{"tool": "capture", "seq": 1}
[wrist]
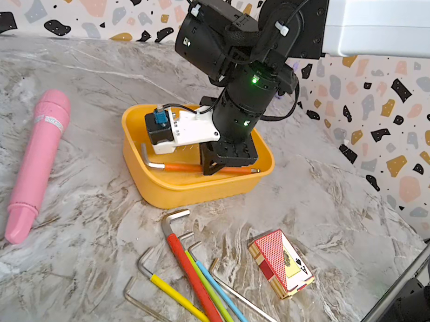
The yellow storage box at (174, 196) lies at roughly 45.1 centimeters from the camera.
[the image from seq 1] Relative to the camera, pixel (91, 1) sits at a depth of 65.8 centimeters.
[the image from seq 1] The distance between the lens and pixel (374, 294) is 51.7 centimeters.
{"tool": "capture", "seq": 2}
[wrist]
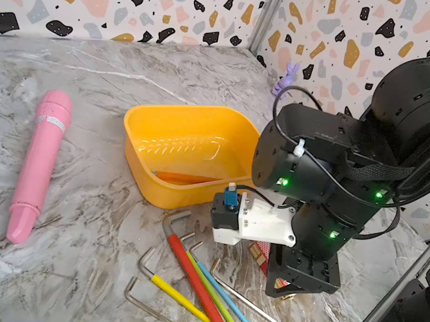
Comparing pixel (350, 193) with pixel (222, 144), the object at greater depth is pixel (222, 144).
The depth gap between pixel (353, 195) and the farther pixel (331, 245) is 4.9 centimeters.
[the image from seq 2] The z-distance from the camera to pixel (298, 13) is 89.8 centimeters.
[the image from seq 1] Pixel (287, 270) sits 45.5 centimeters from the camera.
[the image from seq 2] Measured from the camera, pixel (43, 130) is 43.6 centimeters away.
